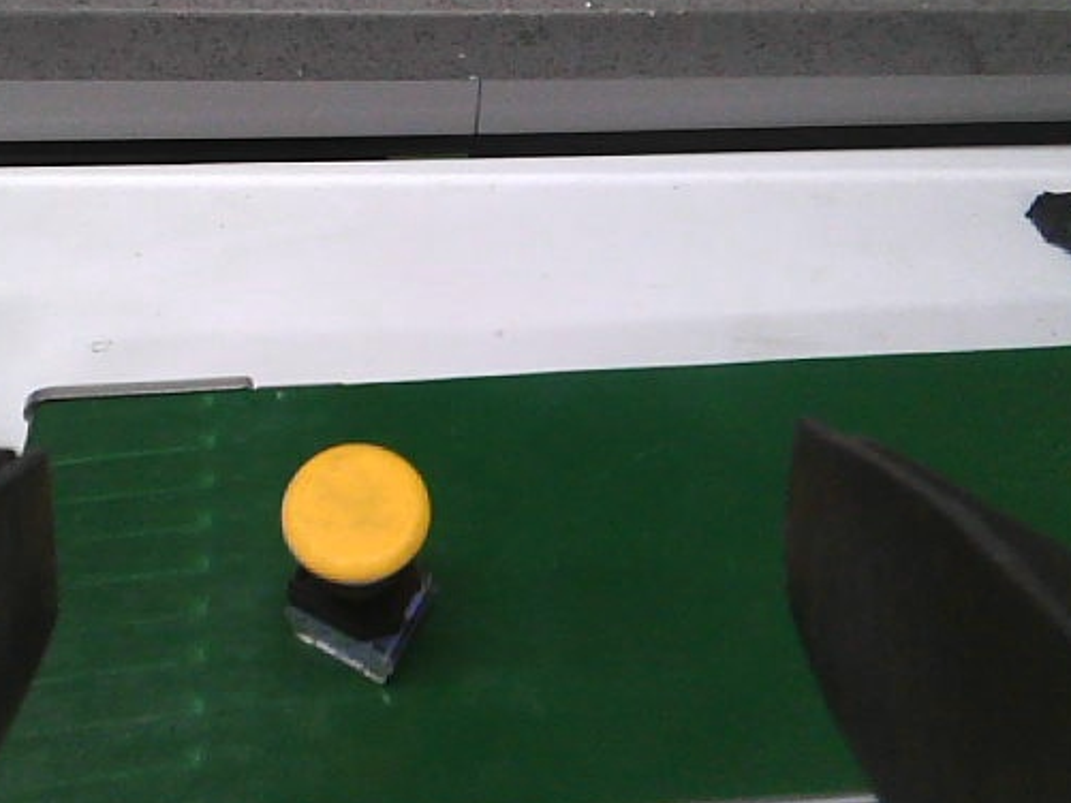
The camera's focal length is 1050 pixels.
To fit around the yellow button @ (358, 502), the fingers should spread 3.9 cm.
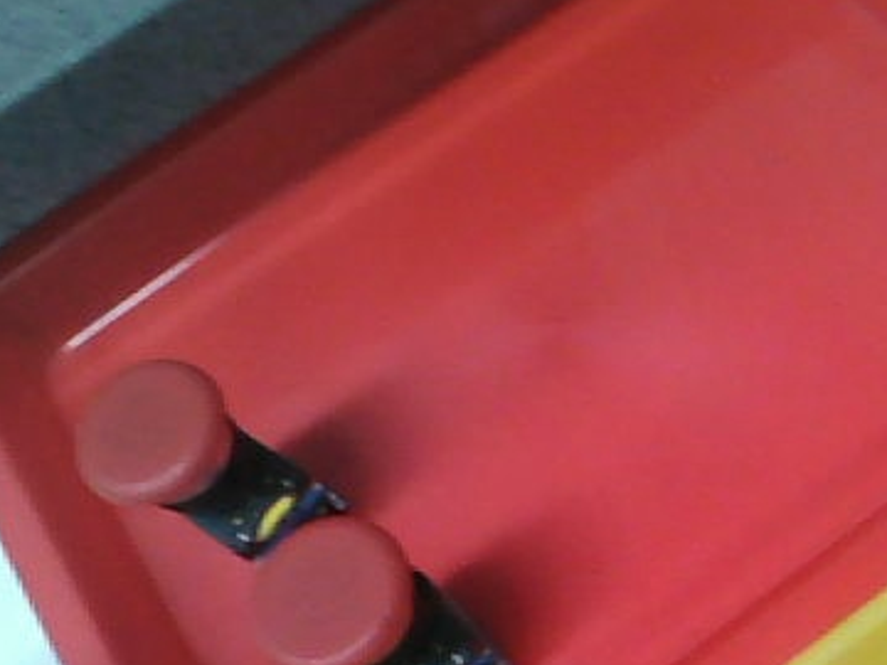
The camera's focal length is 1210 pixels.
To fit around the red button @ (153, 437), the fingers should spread 3.7 cm.
